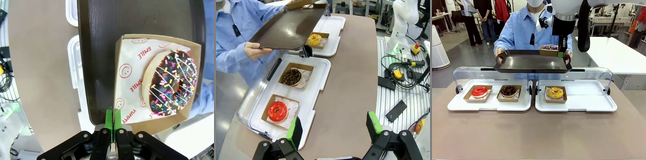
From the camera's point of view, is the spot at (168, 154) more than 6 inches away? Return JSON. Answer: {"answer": false}
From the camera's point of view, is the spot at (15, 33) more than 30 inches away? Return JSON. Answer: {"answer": false}
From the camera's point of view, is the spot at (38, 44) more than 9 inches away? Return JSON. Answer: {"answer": true}
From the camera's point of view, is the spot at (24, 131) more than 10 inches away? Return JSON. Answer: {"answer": true}
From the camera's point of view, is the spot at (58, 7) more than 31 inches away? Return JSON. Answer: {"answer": false}
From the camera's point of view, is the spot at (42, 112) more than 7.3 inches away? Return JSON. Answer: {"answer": true}
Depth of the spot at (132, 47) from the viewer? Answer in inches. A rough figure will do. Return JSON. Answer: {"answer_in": 6}
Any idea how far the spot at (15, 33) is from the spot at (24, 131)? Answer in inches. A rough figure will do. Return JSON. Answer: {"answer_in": 23}
